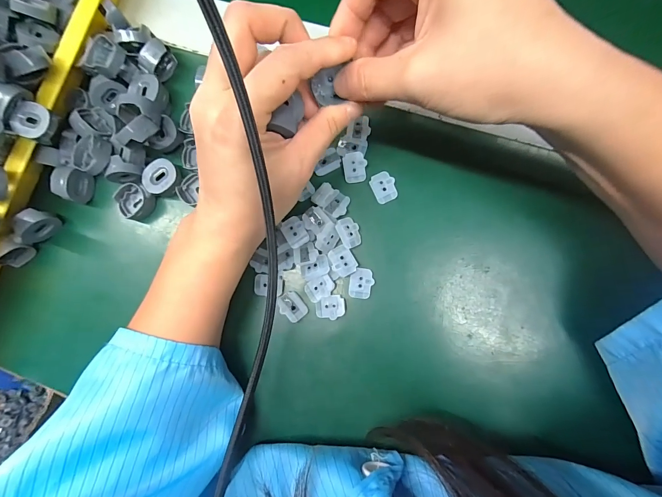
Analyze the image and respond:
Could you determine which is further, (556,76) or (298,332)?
(298,332)

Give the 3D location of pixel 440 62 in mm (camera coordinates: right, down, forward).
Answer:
(44, -76, 129)

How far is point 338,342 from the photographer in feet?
0.767

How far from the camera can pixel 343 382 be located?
229mm

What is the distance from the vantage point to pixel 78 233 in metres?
0.263

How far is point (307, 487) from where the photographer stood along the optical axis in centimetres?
18.0

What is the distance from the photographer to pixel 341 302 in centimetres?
22.9

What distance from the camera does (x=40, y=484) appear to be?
166mm

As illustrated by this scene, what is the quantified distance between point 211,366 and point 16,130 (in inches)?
8.34

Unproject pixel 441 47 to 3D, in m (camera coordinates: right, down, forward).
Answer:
(0.044, -0.081, 0.128)

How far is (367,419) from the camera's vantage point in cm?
22.0

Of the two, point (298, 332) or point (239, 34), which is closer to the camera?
point (239, 34)

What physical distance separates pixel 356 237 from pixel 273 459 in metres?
0.155

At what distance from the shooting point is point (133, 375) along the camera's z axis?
6.99 inches

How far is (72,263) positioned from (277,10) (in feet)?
0.829

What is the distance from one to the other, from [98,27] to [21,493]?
31.1 centimetres

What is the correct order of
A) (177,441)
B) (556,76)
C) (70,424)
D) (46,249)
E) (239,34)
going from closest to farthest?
(556,76) → (239,34) → (70,424) → (177,441) → (46,249)

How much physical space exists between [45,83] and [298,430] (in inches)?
12.37

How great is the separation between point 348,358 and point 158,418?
12.4 centimetres

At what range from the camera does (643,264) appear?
192mm

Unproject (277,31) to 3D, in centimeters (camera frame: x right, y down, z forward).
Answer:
(-2.6, -10.4, 15.2)

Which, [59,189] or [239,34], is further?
[59,189]

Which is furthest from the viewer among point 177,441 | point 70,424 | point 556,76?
point 177,441
